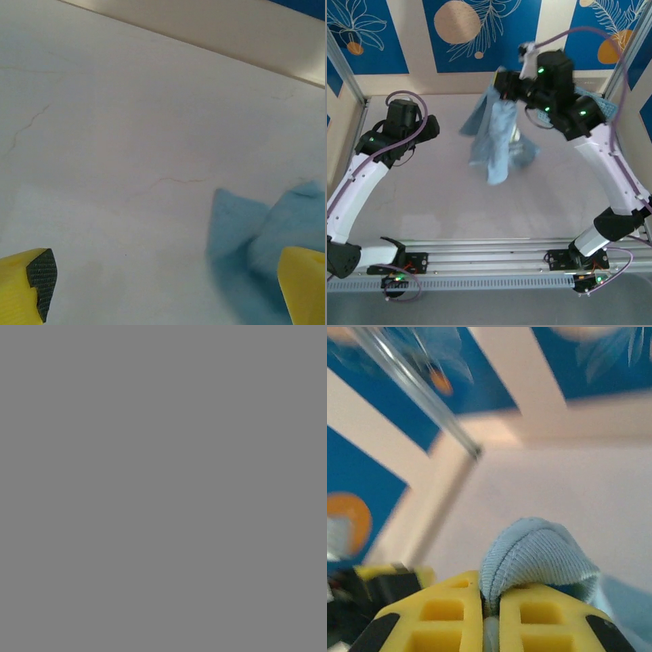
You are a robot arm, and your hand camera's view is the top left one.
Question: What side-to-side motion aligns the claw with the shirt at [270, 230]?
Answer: 169 millimeters to the right

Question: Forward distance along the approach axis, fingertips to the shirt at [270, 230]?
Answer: about 266 millimeters

